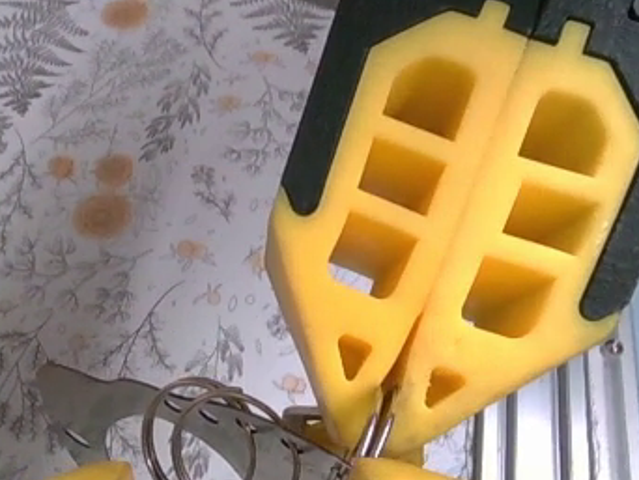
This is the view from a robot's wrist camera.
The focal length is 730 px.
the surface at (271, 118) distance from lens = 22 in
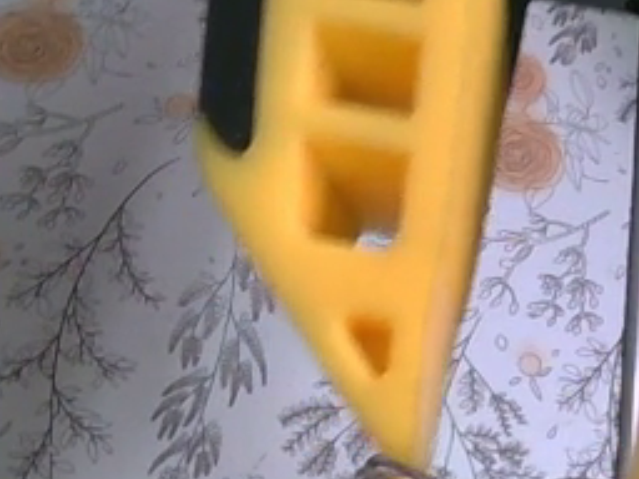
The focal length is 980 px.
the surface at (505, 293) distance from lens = 15 in
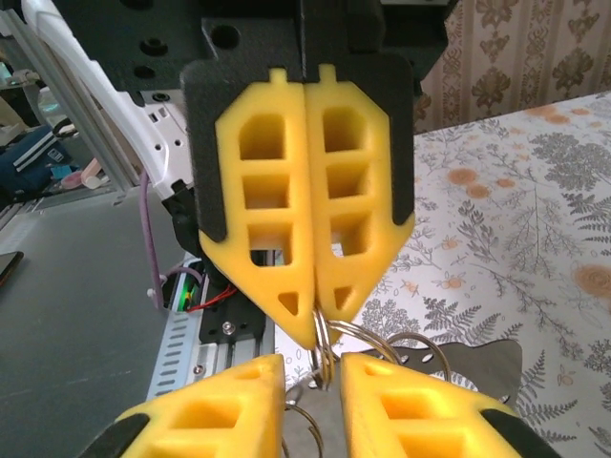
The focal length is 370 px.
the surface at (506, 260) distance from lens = 15 in
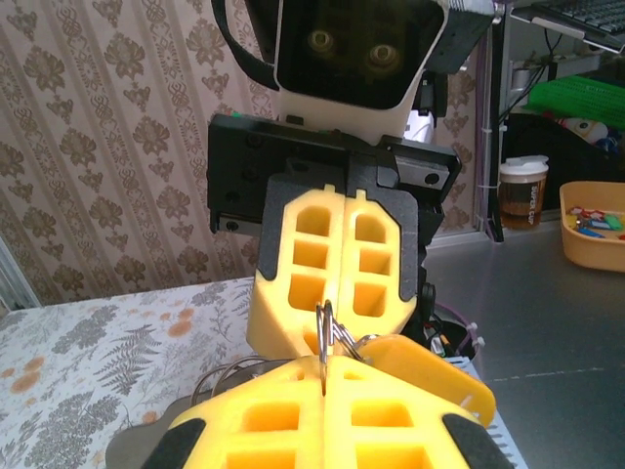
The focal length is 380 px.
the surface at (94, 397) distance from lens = 21 in
